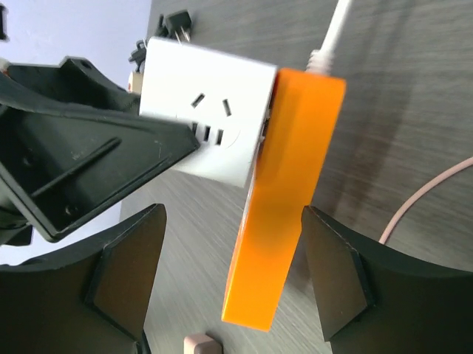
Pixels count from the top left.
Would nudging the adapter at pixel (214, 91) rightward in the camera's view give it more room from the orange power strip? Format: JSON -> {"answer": "no"}
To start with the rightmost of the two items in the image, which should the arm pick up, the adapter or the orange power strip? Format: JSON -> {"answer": "the orange power strip"}
